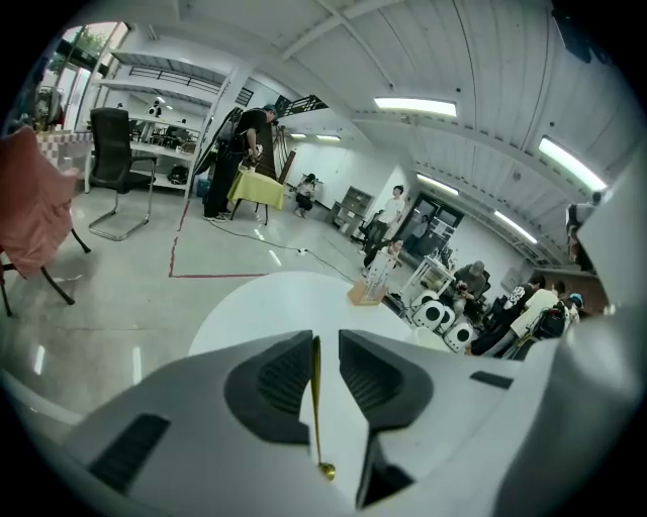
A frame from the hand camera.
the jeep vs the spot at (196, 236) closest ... not in frame
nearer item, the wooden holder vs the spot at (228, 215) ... wooden holder
